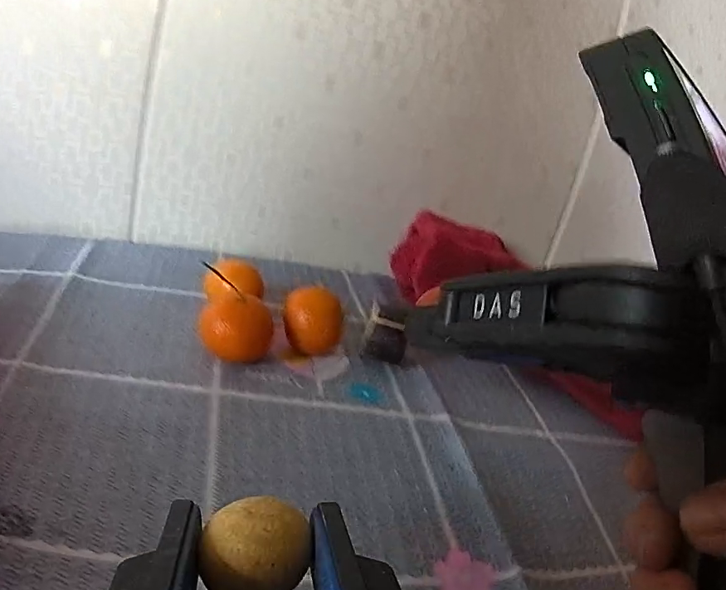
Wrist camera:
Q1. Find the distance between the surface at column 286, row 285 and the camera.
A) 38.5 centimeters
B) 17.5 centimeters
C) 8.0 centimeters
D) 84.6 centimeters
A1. A

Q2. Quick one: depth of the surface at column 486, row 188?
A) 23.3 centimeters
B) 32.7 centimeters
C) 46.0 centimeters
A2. C

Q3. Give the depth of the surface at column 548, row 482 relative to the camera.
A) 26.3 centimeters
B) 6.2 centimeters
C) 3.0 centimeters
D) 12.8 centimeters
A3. A

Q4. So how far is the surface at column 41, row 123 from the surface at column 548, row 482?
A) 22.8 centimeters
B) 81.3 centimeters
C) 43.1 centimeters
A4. C

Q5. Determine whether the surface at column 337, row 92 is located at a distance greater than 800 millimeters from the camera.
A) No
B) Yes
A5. A

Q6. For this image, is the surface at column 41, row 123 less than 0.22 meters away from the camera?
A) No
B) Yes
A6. A

